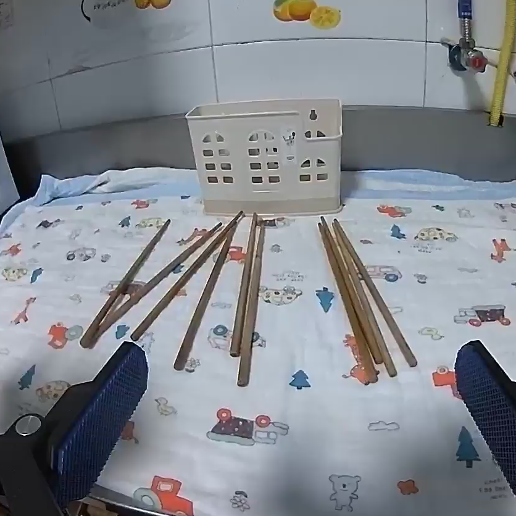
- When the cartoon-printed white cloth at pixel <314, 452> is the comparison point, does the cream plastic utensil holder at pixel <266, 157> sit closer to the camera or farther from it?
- farther
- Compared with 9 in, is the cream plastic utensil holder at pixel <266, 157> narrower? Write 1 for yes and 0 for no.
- 1
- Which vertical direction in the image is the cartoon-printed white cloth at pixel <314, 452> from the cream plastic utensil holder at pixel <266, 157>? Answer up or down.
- down
